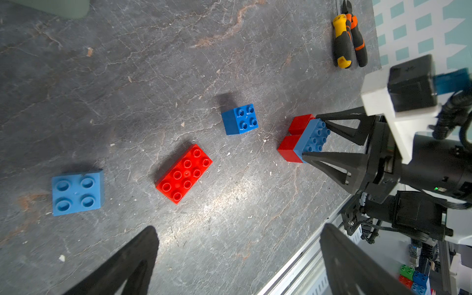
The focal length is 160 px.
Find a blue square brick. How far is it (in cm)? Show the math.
Position in the image: (240, 119)
Opposite edges: (224, 124), (256, 116)
Size in pixels = √((256 − 224)² + (124 − 116)²) = 33 px
True size ≈ 4.7 cm
Distance = focal length × true size ÷ size in pixels = 160 × 4.7 ÷ 33 = 22.8 cm
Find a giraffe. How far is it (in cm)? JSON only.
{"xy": [288, 149], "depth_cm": 27.3}
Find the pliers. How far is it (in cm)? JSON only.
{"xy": [357, 49], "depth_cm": 43.4}
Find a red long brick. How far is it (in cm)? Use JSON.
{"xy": [184, 173], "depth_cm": 19.7}
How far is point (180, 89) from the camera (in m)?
0.213
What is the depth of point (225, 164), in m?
0.245
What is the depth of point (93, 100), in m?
0.169
